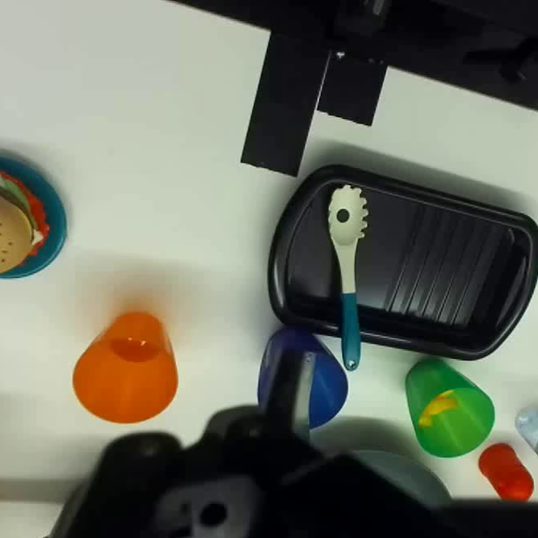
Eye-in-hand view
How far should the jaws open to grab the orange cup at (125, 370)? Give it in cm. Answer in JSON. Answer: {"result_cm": 8.3}
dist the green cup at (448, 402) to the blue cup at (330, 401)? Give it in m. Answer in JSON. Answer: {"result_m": 0.133}
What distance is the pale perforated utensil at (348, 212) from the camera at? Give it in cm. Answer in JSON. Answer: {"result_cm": 52.8}
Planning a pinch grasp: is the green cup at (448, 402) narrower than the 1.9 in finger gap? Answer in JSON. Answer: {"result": false}
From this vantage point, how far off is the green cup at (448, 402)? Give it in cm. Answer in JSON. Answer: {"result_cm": 58.6}
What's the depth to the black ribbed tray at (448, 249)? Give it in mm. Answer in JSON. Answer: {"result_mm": 564}
